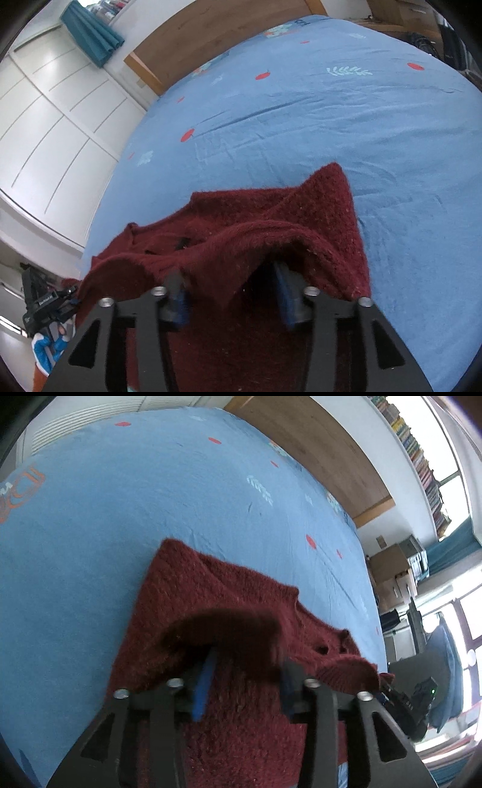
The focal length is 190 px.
**Question:** Estimate how far from the lens the wooden headboard near x=316, y=450 is.
**Answer:** I'd estimate 1.007 meters.

**Question:** whether the spot at x=302, y=583 is farther from the viewer than the spot at x=169, y=553
**Answer:** Yes

**Question:** How far from the camera would you say the dark red knitted sweater near x=217, y=589 is?
**Answer:** It's 0.183 meters away.

